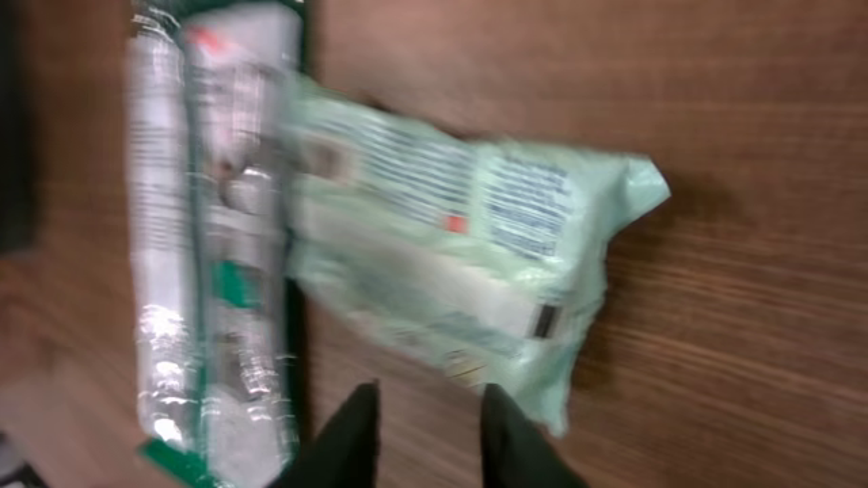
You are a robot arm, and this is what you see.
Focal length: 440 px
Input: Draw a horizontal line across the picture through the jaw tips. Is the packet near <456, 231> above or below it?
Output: Above.
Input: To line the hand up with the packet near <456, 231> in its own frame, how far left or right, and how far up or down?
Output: Right 0.3 inches; up 0.8 inches.
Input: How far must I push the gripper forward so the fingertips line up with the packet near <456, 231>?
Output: Approximately 1.8 inches.
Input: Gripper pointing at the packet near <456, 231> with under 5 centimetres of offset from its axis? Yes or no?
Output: Yes
